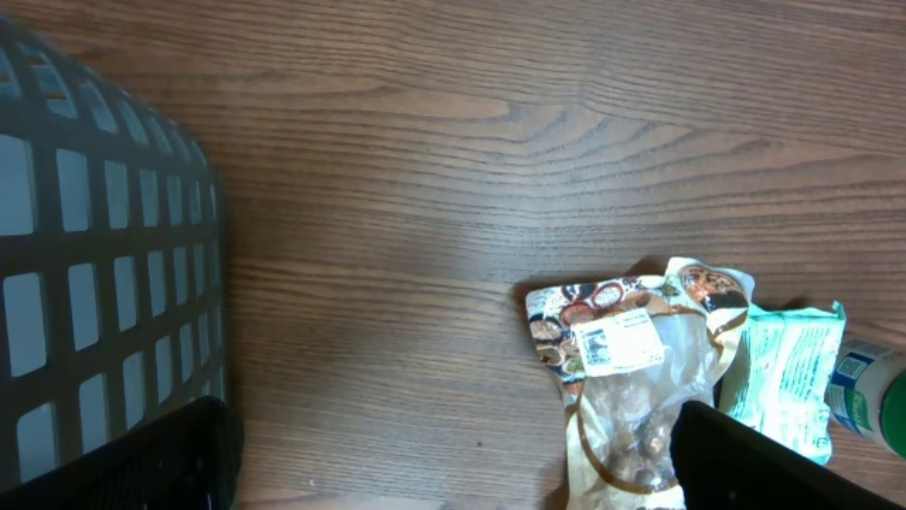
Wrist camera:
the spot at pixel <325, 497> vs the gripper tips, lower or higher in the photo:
lower
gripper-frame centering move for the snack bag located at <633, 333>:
right: 11 centimeters; down: 10 centimeters
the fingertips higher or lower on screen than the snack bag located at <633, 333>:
lower
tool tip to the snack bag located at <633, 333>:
22 centimeters
